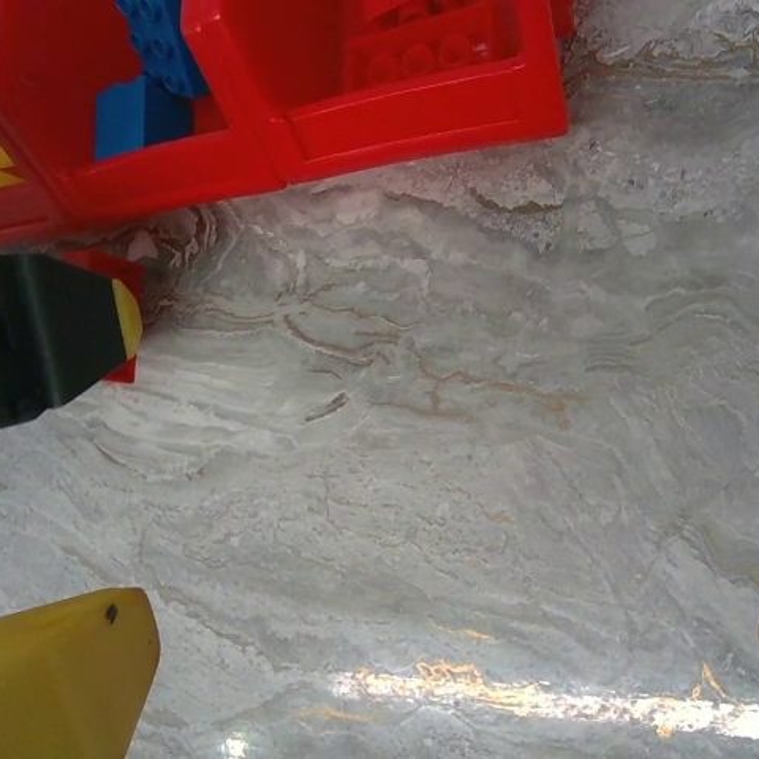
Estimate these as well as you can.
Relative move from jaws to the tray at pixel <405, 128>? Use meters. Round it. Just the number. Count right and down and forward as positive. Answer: (-0.02, -0.06, +0.18)
